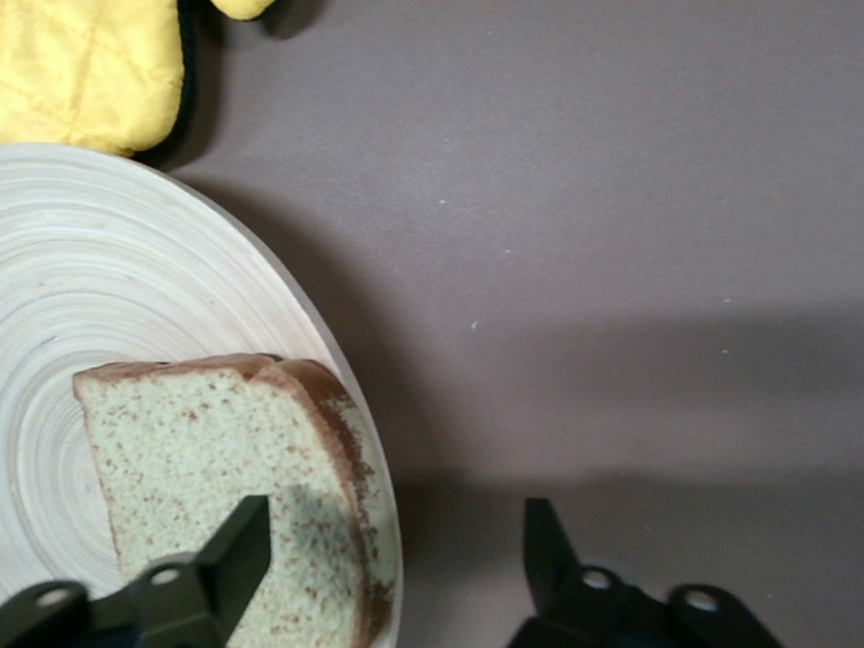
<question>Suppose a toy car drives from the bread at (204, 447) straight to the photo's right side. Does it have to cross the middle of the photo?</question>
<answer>Yes.</answer>
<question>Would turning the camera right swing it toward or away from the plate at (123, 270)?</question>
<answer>Away from.</answer>
